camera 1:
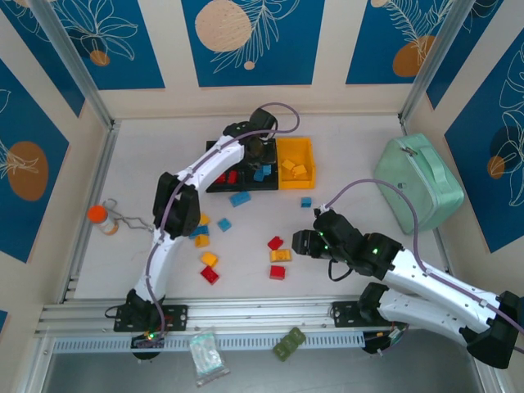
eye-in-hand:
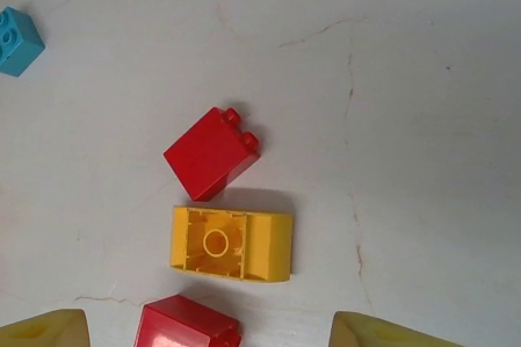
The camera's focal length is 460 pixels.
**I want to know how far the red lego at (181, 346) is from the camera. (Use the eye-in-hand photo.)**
209 millimetres

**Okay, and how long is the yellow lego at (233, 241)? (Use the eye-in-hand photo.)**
59 millimetres

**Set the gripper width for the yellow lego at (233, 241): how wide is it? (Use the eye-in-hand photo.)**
31 millimetres

